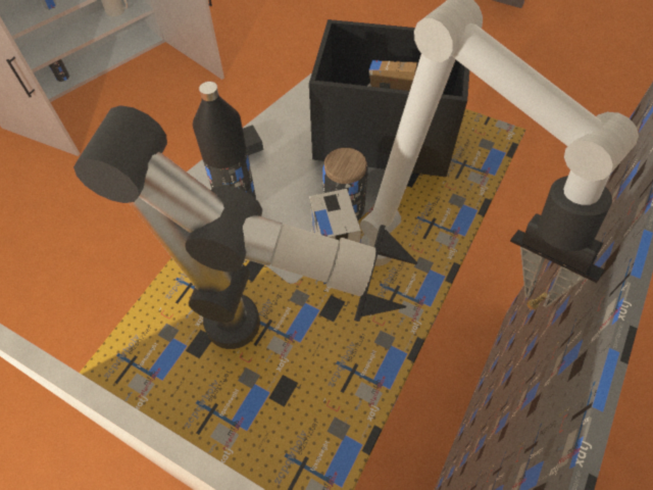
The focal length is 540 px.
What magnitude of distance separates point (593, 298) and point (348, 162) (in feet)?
1.609

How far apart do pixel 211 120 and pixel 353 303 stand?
1.391 feet

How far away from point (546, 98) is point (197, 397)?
717mm

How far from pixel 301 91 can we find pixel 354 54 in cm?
19.8

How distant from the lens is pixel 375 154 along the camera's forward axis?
1172mm

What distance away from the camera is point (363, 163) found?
102.7 cm

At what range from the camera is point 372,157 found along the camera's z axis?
1.182 meters

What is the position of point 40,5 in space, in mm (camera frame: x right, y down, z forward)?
(-1252, -1047, 2321)

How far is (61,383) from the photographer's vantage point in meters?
0.492

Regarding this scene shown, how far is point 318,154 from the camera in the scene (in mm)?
1206

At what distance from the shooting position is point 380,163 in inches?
47.04

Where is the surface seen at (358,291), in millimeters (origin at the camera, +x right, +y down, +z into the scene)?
(41, 60, 698)

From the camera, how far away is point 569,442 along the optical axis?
54.3 centimetres

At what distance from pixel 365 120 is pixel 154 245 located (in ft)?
4.158

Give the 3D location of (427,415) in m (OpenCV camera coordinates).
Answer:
(0.319, 0.544, 1.732)

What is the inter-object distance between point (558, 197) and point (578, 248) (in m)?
0.075

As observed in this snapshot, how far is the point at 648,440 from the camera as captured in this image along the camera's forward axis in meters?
1.690

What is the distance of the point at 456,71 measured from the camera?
3.890ft
